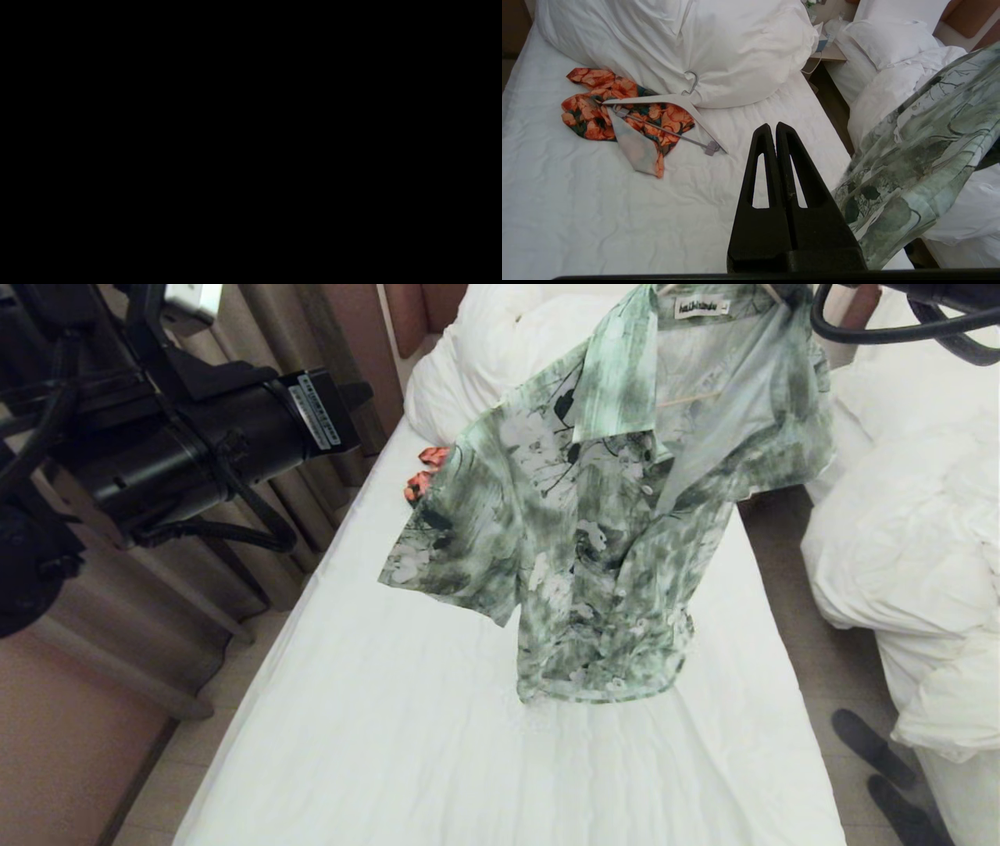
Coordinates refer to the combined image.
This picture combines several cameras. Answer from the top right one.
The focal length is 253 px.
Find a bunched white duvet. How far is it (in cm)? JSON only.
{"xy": [696, 42], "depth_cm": 84.9}
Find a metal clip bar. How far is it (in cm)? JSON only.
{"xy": [666, 129], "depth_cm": 85.9}
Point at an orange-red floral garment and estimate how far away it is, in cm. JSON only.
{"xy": [599, 105], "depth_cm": 81.6}
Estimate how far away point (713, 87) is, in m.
0.913
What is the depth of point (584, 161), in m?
0.730
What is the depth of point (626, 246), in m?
0.620
